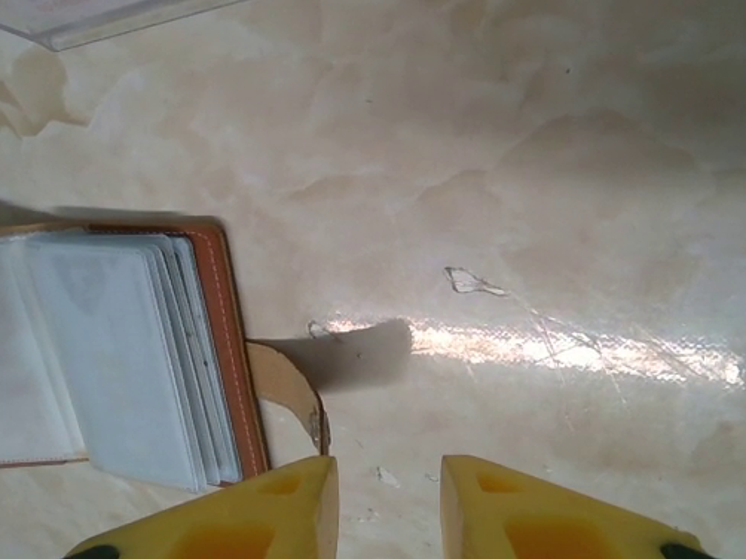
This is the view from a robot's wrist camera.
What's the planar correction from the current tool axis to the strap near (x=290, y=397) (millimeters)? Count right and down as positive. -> -32, 52
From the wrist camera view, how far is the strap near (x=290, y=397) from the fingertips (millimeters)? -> 106
